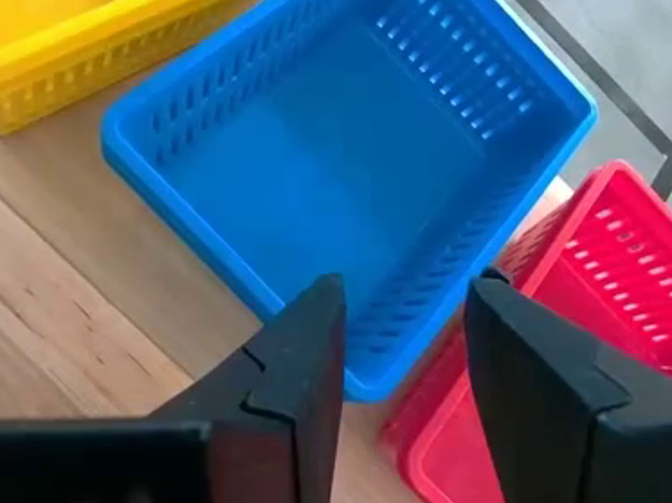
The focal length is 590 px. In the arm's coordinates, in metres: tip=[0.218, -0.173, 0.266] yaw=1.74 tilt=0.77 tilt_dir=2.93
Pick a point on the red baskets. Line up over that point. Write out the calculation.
Red baskets: at (613, 320)
Going straight down, the gripper lands at: (212, 373)
Error right in the picture ≈ 0.176 m
Error up in the picture ≈ 0.022 m
Picture right, in the arm's axes = (cos(yaw), sin(yaw)) = (cos(1.74), sin(1.74)) = (-0.168, 0.986)
Picture up, in the arm's axes = (-sin(yaw), cos(yaw)) = (-0.986, -0.168)
Move = error right × picture right + error up × picture up = 0.176 × (-0.168, 0.986) + 0.022 × (-0.986, -0.168) = (-0.051, 0.170) m
New position = tip + move = (0.218, -0.173) + (-0.051, 0.170) = (0.167, -0.003) m
Distance to move = √((-0.051)² + 0.170²) = 0.177 m
Lined up to begin with (within 0.02 m)? 0.177 ≥ 0.02, so no
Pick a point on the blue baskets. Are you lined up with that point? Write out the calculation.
Blue baskets: at (343, 157)
Going straight down, the gripper lands at: (212, 373)
Error right in the picture ≈ 0.029 m
Error up in the picture ≈ 0.083 m
Picture right, in the arm's axes = (cos(yaw), sin(yaw)) = (cos(1.74), sin(1.74)) = (-0.168, 0.986)
Picture up, in the arm's axes = (-sin(yaw), cos(yaw)) = (-0.986, -0.168)
Move = error right × picture right + error up × picture up = 0.029 × (-0.168, 0.986) + 0.083 × (-0.986, -0.168) = (-0.087, 0.015) m
New position = tip + move = (0.218, -0.173) + (-0.087, 0.015) = (0.131, -0.158) m
Distance to move = √((-0.087)² + 0.015²) = 0.088 m
Lined up (within 0.02 m)? 0.088 ≥ 0.02, so no
